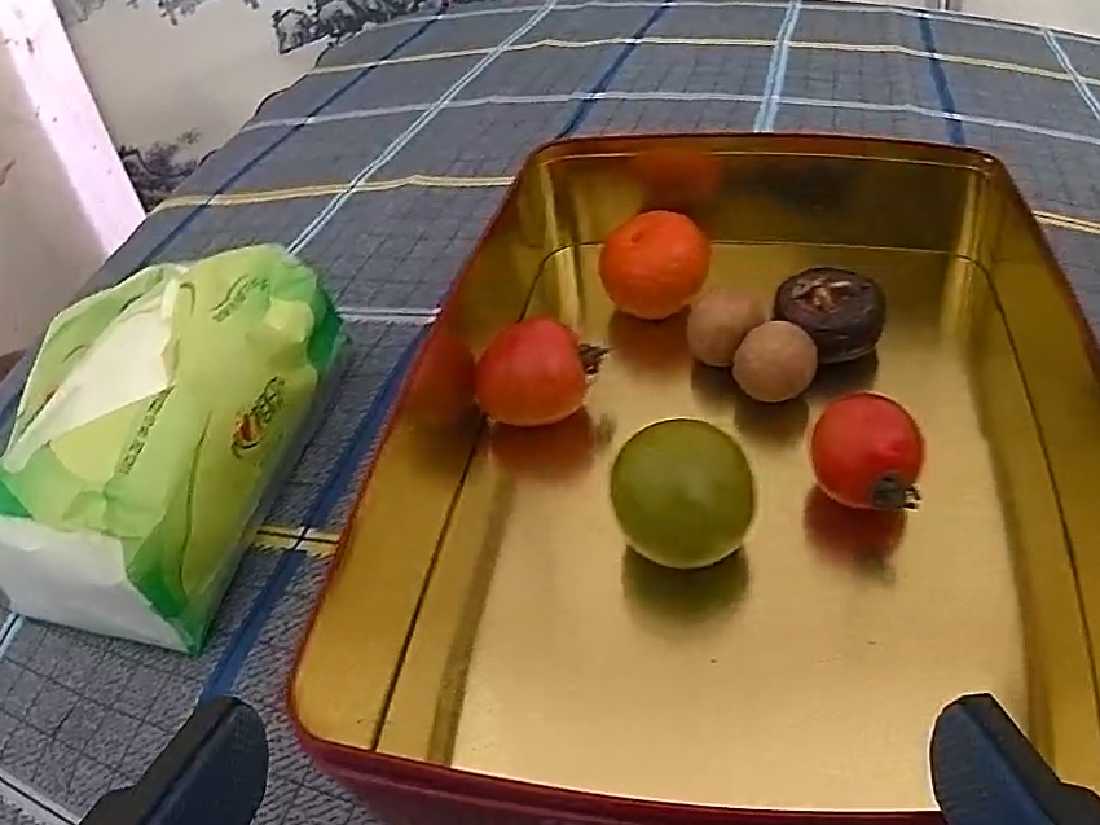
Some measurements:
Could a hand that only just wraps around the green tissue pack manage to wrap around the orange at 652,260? Yes.
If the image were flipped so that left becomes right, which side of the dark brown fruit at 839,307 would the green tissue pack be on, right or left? Right.
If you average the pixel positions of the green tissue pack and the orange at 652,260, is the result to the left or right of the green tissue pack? Right.
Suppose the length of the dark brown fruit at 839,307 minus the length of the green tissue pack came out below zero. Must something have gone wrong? No.
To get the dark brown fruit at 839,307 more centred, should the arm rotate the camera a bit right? Yes.
